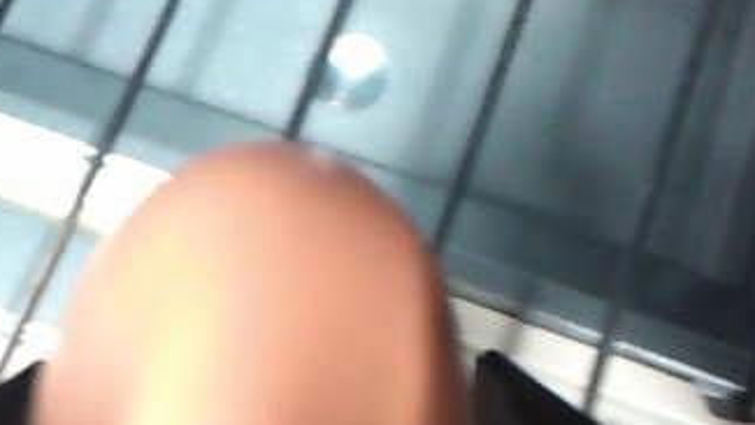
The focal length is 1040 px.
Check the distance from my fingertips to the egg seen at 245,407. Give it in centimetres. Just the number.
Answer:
3.7
